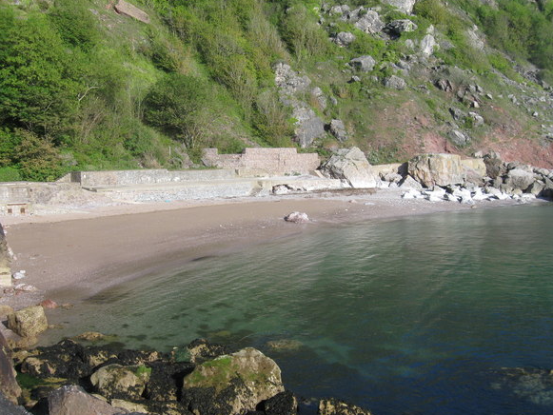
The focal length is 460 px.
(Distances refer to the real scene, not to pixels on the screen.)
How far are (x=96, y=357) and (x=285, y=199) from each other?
1828cm

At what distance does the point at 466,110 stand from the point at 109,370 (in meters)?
44.5

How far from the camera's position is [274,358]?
269 inches

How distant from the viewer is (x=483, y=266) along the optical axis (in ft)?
40.2

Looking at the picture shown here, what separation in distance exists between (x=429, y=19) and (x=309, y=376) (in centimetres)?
5577

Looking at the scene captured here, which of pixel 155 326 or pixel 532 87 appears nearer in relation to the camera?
pixel 155 326

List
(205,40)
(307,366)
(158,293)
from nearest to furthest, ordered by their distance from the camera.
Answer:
(307,366)
(158,293)
(205,40)

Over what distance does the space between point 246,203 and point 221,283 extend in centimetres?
1168

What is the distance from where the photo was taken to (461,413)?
17.9ft

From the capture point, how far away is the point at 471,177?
106 feet

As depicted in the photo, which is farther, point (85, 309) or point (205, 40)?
point (205, 40)

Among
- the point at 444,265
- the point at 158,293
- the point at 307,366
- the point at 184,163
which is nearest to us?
the point at 307,366

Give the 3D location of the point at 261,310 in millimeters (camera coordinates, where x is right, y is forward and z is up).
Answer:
(-299, 8963, -2015)

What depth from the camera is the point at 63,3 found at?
3014 centimetres

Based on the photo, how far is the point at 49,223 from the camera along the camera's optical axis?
50.6 ft

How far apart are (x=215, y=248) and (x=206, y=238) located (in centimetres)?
115

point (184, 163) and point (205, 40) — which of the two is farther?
point (205, 40)

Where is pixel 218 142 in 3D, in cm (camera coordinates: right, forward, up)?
(-401, 3164, 450)

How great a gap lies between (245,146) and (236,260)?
20603 mm

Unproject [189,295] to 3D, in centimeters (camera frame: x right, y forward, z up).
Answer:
(-187, 987, -189)

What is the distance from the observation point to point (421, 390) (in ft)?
19.5

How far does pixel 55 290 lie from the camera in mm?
9601

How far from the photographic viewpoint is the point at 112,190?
1968 cm
